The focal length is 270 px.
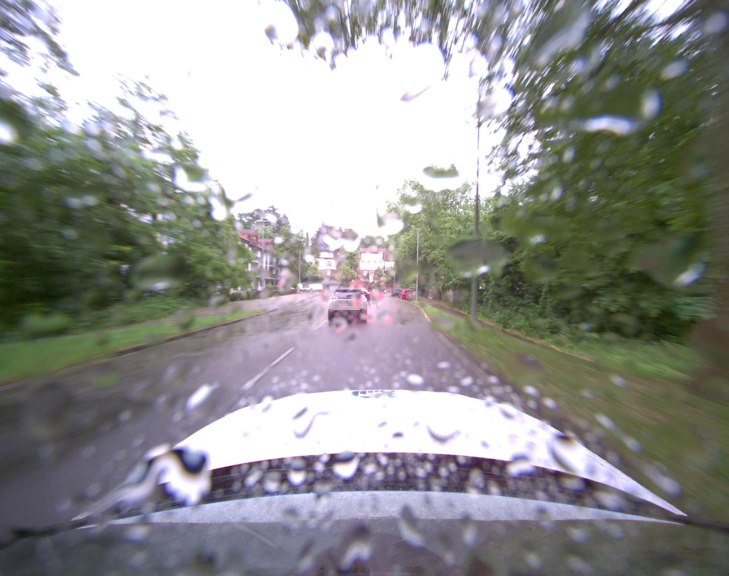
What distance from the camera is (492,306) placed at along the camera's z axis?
23709 millimetres

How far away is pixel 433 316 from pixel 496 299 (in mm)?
12281

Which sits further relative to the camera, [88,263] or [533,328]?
[533,328]

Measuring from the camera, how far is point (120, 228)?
1436 centimetres

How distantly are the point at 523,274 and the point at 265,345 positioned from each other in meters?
19.6

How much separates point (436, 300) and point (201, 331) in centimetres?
3457

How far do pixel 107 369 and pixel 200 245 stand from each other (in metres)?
13.6

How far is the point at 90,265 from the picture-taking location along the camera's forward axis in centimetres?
1051

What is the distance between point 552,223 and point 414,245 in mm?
25951

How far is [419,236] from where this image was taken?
3491 cm

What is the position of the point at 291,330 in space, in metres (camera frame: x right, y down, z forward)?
(-2.73, 1.54, 9.57)

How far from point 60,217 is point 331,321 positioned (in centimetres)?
1122

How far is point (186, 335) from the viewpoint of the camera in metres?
8.60

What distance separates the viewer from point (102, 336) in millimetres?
6974

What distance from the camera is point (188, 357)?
5.95m

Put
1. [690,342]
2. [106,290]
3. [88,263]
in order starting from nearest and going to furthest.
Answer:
1. [88,263]
2. [690,342]
3. [106,290]

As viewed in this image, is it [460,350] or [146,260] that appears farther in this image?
[146,260]

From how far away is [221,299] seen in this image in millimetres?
20976

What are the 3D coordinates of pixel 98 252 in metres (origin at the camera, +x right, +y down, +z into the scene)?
(-10.83, -1.32, 10.88)

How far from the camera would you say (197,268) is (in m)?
17.7

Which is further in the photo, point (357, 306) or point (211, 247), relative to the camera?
point (211, 247)

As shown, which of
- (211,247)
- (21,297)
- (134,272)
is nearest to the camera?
(21,297)

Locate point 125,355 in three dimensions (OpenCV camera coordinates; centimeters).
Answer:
(-567, 159, 632)
